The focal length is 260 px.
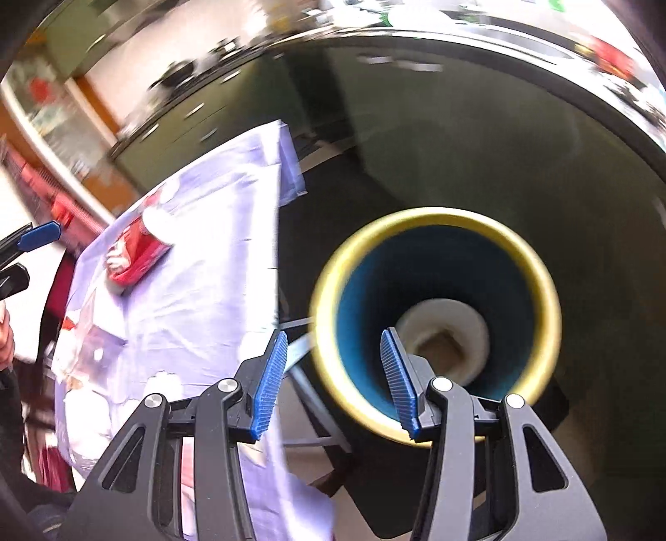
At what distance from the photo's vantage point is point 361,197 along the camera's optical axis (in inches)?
47.18

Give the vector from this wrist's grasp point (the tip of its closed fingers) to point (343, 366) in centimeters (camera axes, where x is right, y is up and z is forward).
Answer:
(1.0, -4.2, 8.2)

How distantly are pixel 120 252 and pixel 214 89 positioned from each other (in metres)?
1.603

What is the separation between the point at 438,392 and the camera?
0.067 m

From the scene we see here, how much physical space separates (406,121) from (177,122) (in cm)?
151.0

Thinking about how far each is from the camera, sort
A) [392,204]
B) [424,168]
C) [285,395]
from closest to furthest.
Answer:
1. [424,168]
2. [285,395]
3. [392,204]

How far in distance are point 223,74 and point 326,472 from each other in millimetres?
2122

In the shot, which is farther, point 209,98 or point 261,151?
point 209,98

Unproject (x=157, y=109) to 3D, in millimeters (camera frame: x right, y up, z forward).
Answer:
(-1313, 1254, 1305)

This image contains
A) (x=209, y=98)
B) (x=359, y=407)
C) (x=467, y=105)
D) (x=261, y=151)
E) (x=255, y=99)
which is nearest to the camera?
(x=359, y=407)

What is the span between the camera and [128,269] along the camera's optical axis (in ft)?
0.838

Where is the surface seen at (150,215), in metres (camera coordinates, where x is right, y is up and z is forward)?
(-0.224, 0.074, 0.256)

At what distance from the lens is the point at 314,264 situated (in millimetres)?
1098

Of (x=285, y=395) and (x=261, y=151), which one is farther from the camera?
(x=285, y=395)

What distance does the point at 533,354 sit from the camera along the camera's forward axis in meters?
0.170

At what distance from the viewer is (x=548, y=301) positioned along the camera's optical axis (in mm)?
170

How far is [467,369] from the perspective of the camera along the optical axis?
300mm

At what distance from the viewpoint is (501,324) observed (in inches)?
10.20

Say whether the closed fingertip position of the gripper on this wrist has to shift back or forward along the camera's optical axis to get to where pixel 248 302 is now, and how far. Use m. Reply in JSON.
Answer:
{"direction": "forward", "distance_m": 0.076}

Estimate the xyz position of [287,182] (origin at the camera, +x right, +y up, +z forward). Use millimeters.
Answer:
(-85, 181, 479)

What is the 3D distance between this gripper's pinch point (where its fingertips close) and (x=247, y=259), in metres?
0.138

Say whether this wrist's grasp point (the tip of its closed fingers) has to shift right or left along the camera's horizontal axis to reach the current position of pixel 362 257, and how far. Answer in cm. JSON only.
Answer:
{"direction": "right", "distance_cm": 3.3}

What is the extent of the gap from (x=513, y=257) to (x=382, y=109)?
2.299 feet

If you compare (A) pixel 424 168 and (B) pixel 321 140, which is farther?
(B) pixel 321 140

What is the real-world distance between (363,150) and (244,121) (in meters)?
1.004

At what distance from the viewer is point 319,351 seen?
214mm

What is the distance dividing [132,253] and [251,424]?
311 mm
